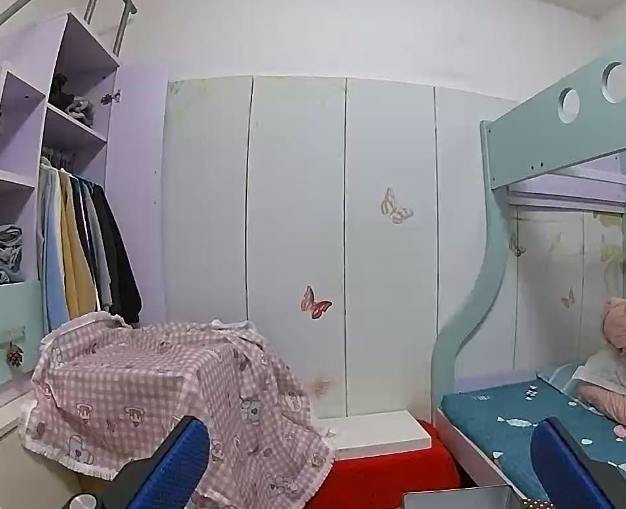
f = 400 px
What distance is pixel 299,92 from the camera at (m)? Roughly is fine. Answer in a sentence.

Measured from the camera, pixel 299,92 is 1.6 m away.

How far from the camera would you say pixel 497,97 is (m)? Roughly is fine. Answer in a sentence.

Pixel 497,97 lies at roughly 1.7 m from the camera.

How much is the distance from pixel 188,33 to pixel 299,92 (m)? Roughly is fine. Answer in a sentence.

The actual distance between pixel 188,33 and pixel 299,92 is close to 0.6 m.

